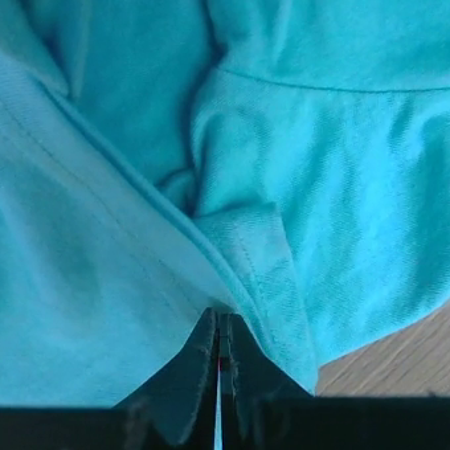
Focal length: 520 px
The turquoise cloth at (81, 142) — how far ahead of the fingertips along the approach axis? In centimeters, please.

Around 3.1 cm to go.

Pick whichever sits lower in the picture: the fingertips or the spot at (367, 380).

The spot at (367, 380) is lower in the picture.

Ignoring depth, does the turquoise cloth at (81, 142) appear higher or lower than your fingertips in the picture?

In the picture, the turquoise cloth at (81, 142) appears higher than the fingertips.

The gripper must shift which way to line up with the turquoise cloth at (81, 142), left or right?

Left!

